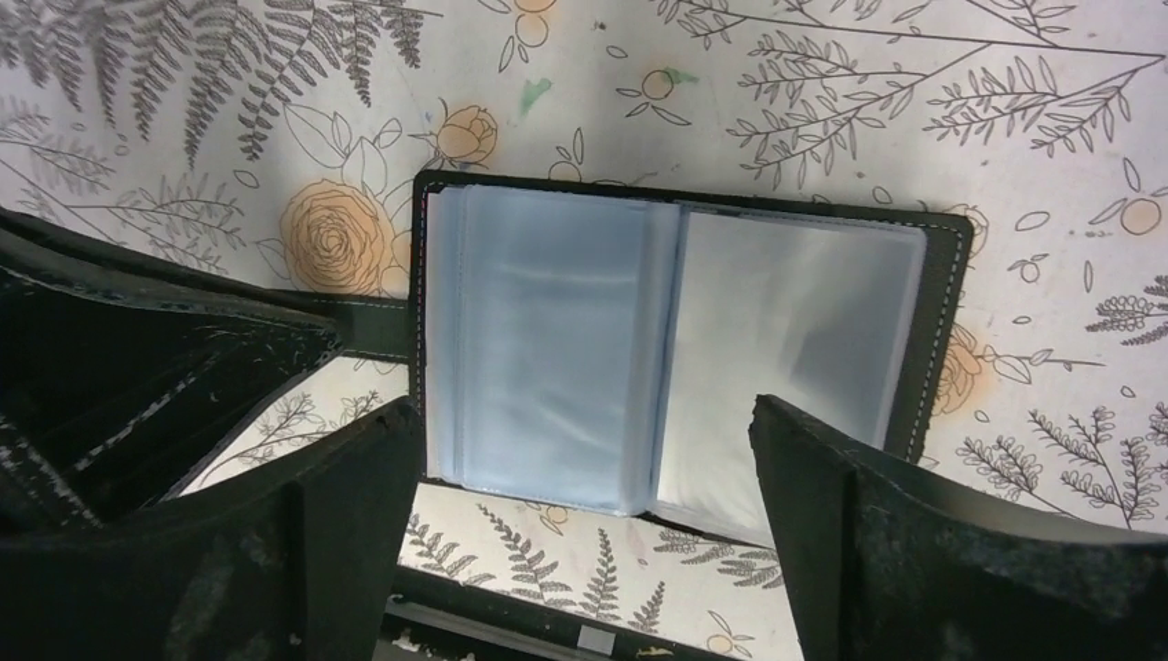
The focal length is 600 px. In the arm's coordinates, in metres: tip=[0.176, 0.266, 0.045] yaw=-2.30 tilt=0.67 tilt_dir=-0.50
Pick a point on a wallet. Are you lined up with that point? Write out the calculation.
Wallet: pixel (621, 306)
Going straight down, the gripper lands at: (603, 379)
Gap right in the image ≈ 0.005 m
Gap up in the image ≈ 0.021 m
Image right, in the arm's axes = (cos(yaw), sin(yaw)) = (cos(-2.30), sin(-2.30)) = (-0.666, -0.746)
Image up, in the arm's axes = (-sin(yaw), cos(yaw)) = (0.746, -0.666)
Move = gap right × image right + gap up × image up = 0.005 × (-0.666, -0.746) + 0.021 × (0.746, -0.666) = (0.012, -0.018) m
Target = tip + move = (0.176, 0.266) + (0.012, -0.018) = (0.188, 0.248) m
Distance to move = √(0.012² + (-0.018)²) = 0.022 m
Lined up (within 0.02 m)? 0.022 ≥ 0.02, so no
